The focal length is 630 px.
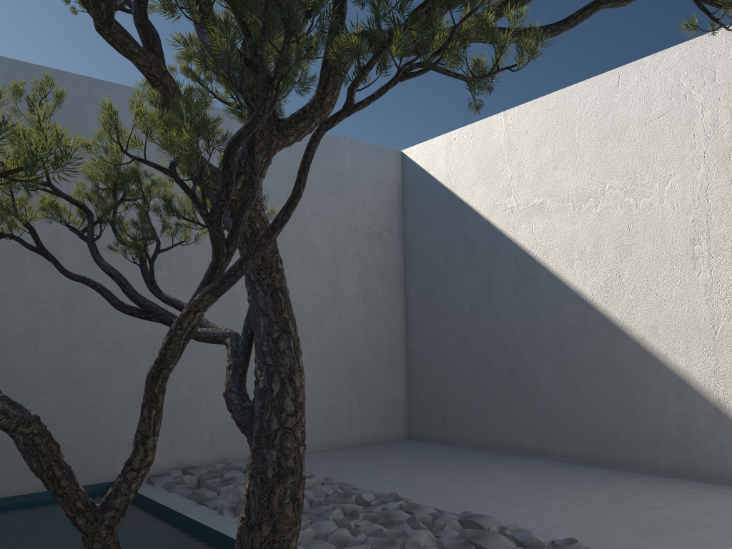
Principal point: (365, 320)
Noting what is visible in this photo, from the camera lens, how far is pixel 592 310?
4.49 meters

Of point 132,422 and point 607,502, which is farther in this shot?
point 132,422

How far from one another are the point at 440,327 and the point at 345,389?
1.01 meters

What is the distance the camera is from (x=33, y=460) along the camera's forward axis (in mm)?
1376

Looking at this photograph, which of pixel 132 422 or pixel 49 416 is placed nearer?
pixel 49 416

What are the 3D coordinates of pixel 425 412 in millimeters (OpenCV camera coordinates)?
(547, 841, 5797)

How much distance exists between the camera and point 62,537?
3158 mm

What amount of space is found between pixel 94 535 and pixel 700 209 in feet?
12.6

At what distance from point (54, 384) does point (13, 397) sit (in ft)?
0.81

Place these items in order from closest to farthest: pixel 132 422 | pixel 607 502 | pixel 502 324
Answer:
pixel 607 502 < pixel 132 422 < pixel 502 324

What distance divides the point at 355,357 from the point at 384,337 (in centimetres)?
39

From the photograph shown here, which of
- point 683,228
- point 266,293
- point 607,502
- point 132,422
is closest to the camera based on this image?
point 266,293

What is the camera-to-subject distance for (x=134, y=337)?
442 centimetres

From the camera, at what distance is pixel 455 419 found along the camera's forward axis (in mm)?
5503

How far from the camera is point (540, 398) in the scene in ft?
15.8

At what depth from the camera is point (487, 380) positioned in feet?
17.2

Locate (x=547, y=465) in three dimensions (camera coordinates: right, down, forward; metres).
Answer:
(1.30, 1.03, 4.51)

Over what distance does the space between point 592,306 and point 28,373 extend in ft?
12.5

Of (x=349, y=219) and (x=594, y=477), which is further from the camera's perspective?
(x=349, y=219)

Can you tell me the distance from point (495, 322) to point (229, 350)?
3.63 metres

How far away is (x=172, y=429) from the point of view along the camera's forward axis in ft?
15.0

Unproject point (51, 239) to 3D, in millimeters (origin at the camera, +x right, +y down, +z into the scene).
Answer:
(-2045, -524, 4115)

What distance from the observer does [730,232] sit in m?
3.79
